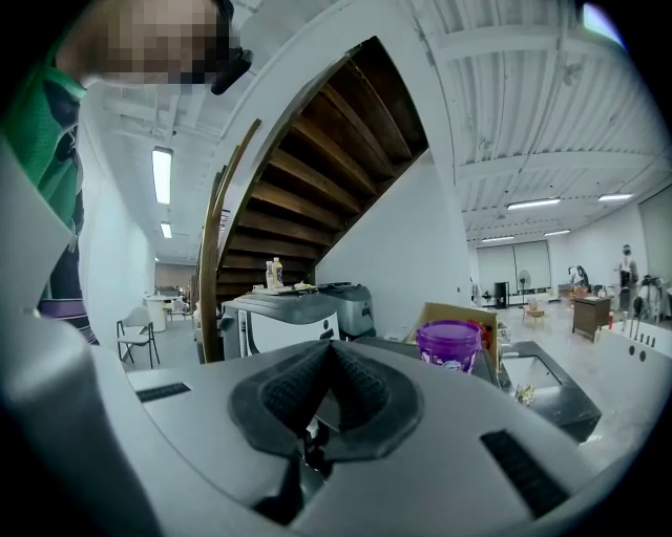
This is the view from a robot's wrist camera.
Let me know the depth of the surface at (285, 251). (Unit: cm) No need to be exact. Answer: 183 centimeters
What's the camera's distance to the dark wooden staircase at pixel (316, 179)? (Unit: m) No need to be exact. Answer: 1.25 meters
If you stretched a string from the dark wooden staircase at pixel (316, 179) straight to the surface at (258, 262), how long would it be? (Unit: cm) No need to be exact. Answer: 115 centimeters
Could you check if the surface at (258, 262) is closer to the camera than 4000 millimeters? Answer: yes
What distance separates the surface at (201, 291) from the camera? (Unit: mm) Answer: 1309 millimeters
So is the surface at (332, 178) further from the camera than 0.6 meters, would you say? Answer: yes
